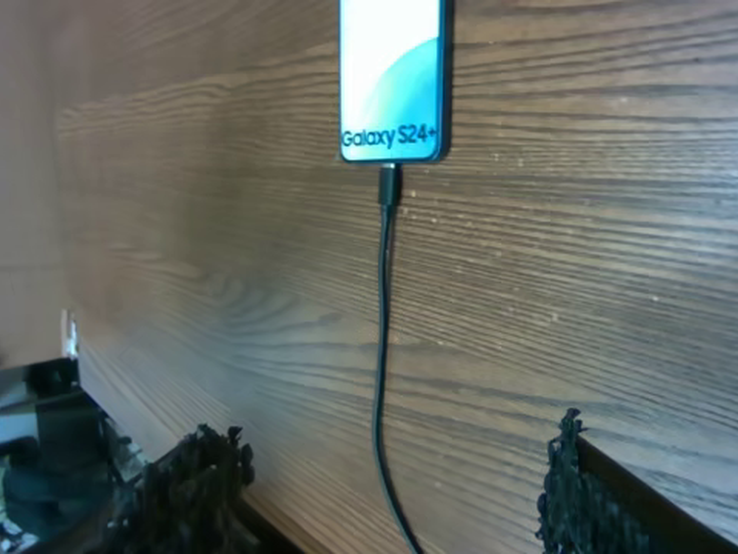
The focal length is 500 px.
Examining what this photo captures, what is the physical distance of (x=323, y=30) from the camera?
0.30 meters

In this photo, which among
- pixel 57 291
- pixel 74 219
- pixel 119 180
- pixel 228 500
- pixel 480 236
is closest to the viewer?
pixel 228 500

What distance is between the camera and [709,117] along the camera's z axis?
0.16 metres

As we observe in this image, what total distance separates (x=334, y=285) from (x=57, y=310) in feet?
2.17

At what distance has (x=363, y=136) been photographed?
27.5 centimetres

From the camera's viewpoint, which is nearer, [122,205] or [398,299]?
[398,299]

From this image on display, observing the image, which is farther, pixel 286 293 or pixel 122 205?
pixel 122 205

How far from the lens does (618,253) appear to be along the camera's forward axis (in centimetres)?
19.2

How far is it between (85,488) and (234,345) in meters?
3.21

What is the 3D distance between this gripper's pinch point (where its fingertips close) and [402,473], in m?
0.22

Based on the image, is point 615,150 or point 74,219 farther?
point 74,219

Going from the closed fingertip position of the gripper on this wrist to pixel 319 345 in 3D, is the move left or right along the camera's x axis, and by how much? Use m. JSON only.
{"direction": "left", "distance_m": 0.039}

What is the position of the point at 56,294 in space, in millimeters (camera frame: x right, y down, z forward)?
(-480, 27, 793)

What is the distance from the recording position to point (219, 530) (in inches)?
3.40

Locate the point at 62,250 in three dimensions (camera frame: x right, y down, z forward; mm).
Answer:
(-469, -41, 791)

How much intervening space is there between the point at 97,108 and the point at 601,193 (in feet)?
2.01

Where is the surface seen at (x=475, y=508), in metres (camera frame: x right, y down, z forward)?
(0.057, 0.123, 0.261)

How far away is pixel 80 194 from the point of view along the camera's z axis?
0.70m

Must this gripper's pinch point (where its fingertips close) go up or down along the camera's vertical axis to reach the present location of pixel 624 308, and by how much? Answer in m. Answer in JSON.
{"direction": "up", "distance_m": 0.022}

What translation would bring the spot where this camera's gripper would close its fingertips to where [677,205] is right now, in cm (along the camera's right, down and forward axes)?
(10.7, -6.1, 8.0)

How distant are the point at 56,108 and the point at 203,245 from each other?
0.46 m

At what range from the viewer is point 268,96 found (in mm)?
351

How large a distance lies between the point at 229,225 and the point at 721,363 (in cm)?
34.7

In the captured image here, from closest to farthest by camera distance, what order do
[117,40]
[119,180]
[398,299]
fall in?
1. [398,299]
2. [117,40]
3. [119,180]

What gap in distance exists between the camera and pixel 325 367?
34.3cm

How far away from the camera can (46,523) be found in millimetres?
2800

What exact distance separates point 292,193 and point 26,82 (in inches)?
24.61
